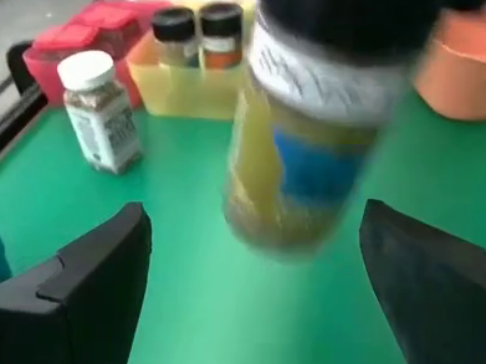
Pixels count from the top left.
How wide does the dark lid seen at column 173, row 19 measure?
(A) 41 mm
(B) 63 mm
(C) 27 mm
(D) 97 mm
A
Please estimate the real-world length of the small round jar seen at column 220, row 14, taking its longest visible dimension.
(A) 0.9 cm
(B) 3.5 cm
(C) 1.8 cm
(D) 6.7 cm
D
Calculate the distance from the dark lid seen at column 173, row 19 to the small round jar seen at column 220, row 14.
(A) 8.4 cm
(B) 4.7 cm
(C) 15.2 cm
B
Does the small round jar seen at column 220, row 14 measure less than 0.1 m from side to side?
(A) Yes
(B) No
A
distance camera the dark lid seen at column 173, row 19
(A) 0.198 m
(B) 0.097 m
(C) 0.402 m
C
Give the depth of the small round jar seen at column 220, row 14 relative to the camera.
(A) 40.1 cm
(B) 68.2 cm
A
